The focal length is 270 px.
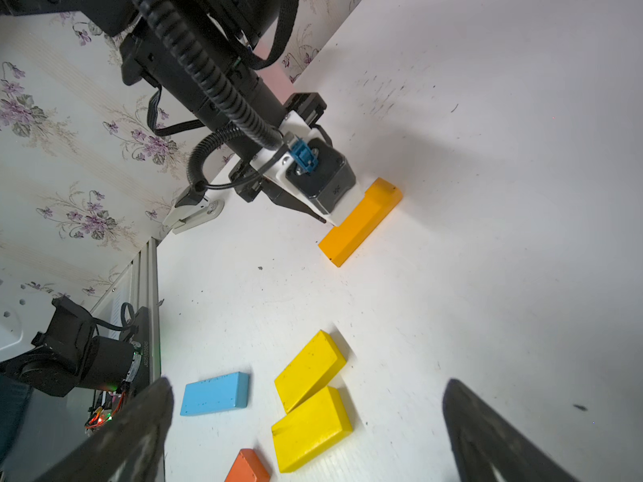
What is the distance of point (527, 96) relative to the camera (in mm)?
244

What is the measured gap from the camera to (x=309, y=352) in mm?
228

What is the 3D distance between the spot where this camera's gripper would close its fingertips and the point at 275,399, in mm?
173

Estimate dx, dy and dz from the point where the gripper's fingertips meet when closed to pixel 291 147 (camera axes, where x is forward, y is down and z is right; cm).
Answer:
(5.7, -10.0, -1.0)

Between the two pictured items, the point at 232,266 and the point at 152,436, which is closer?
the point at 152,436

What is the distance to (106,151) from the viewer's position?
505 mm

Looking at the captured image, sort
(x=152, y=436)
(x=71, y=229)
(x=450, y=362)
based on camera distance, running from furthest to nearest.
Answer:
(x=71, y=229)
(x=450, y=362)
(x=152, y=436)

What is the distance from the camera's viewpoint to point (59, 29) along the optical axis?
1.337 ft

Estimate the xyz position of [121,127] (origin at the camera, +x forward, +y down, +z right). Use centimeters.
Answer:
(50.1, -20.8, -39.5)

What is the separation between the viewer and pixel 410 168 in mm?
278

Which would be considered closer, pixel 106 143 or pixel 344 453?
pixel 344 453

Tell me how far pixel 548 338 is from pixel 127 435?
205 millimetres

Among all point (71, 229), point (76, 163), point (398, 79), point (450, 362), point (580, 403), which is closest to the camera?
point (580, 403)

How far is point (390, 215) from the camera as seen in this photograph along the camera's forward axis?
0.867 ft

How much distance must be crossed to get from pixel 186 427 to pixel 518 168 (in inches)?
15.26

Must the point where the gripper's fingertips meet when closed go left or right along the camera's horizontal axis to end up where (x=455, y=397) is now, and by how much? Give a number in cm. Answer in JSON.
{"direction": "right", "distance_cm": 5.0}

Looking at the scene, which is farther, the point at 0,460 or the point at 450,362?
the point at 0,460

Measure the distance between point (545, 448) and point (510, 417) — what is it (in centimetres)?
1.6

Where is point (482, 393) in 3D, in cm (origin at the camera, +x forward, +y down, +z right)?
(16.9, 8.5, 9.5)

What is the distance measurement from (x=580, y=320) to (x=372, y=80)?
1.140 ft

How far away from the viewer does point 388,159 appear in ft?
0.98

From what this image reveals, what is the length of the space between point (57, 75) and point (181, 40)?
565 millimetres

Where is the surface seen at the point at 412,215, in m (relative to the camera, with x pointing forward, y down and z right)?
(0.251, -0.021, 0.081)

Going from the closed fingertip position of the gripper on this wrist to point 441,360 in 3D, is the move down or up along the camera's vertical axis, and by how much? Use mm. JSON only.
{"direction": "down", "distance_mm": 24}

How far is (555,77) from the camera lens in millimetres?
238

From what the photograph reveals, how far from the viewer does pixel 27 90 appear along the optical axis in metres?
0.42

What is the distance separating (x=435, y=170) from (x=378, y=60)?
237 mm
